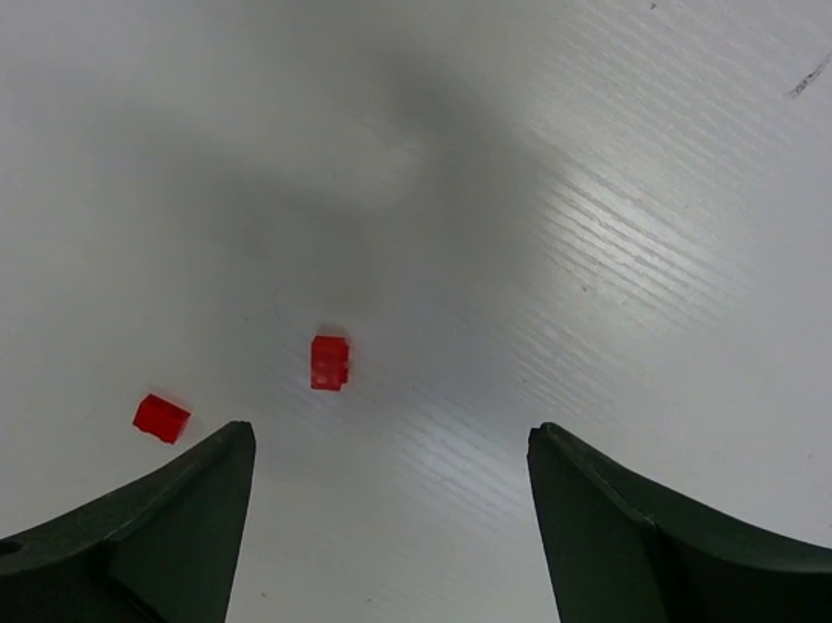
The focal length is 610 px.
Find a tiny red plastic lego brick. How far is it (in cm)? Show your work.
Pixel: (160, 416)
Endpoints: (138, 408), (182, 429)
Apparent size = sqrt((182 - 138)**2 + (429 - 408)**2) = 49 px
True size ~ 1.6 cm
Distance = focal length * true size / apparent size = 610 * 1.6 / 49 = 19.9 cm
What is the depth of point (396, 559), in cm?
22.4
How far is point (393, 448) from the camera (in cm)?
20.7
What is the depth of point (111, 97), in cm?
17.4
